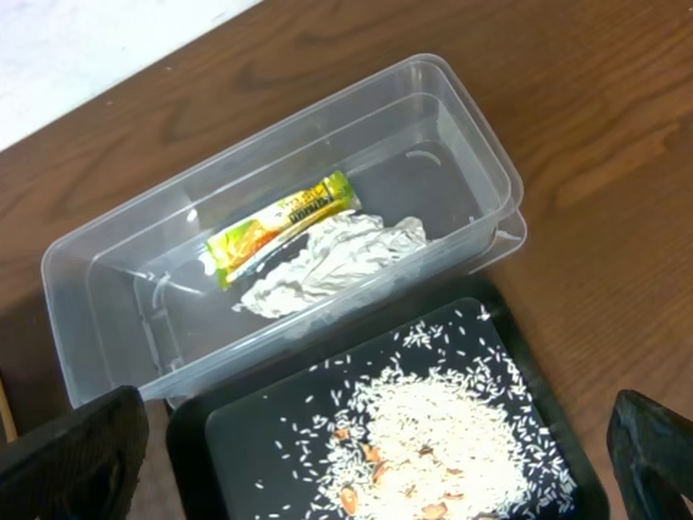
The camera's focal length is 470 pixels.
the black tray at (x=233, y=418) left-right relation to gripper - left
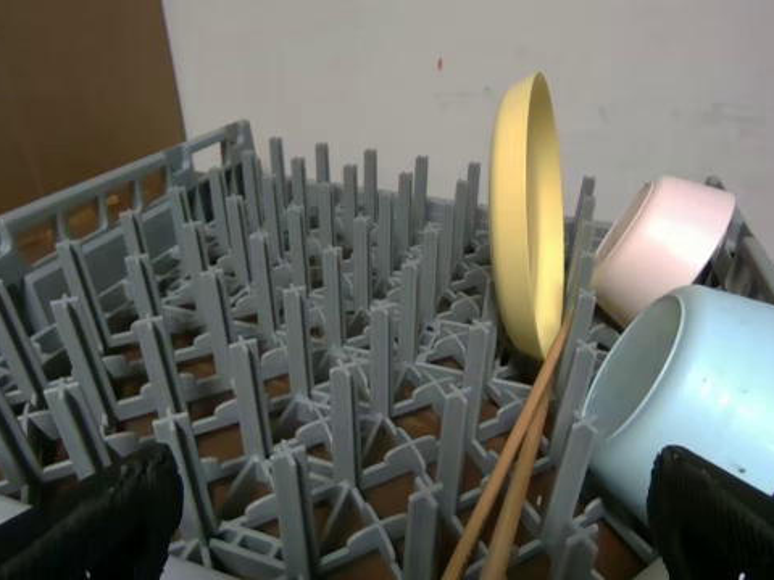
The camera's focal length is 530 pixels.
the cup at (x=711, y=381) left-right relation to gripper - right
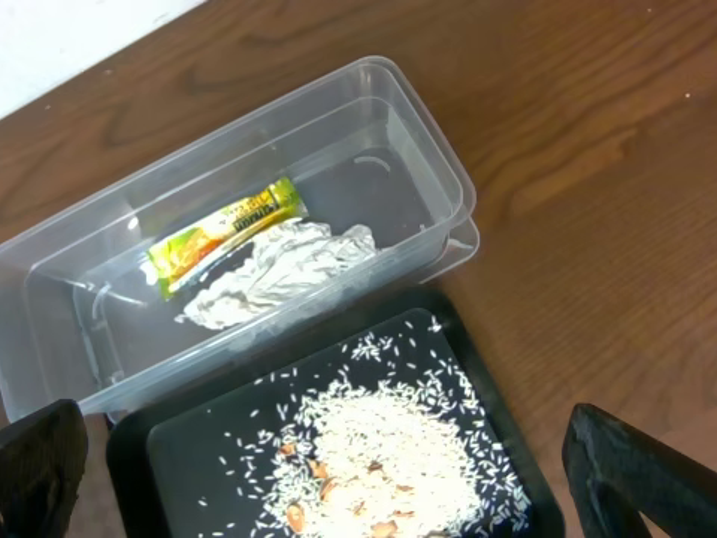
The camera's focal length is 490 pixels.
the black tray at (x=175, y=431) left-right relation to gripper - left
